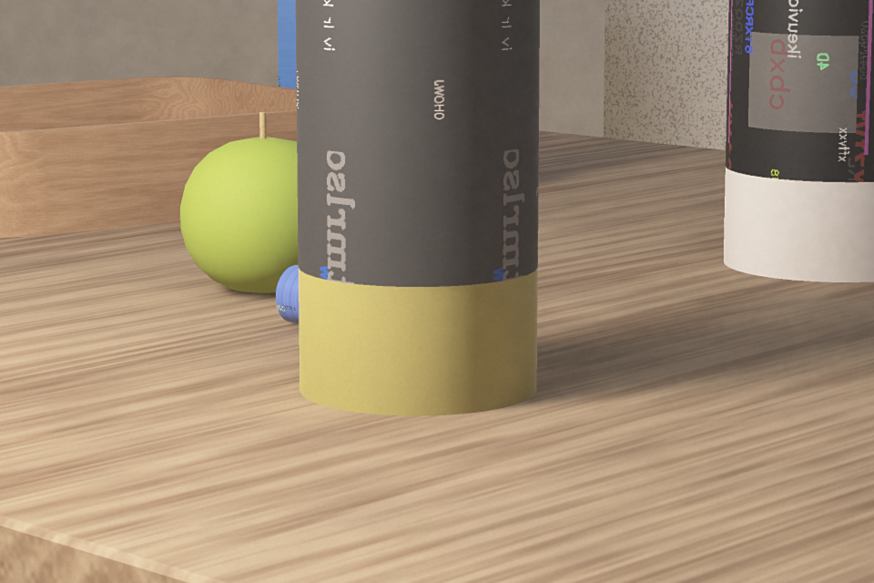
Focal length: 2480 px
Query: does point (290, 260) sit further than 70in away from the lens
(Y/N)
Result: N
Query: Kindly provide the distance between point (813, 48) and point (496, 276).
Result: About 10.4in
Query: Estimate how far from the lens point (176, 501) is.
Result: About 26.0in
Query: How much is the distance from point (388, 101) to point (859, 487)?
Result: About 7.2in
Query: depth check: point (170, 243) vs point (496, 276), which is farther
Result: Point (170, 243)
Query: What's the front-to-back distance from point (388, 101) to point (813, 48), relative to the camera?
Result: About 9.1in
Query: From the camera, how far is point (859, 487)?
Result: About 26.6in
